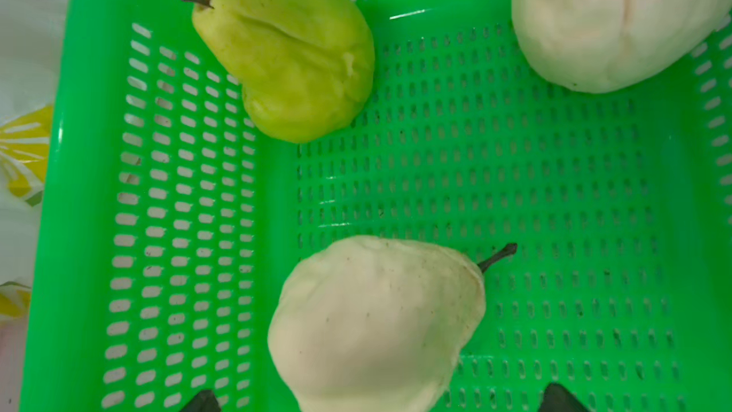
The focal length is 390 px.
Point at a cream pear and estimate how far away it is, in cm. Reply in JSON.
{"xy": [372, 335], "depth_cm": 12.1}
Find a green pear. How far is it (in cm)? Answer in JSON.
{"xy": [289, 55], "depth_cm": 15.4}
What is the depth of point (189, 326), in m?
0.16
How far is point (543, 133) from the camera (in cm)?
18.3
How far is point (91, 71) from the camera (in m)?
0.14
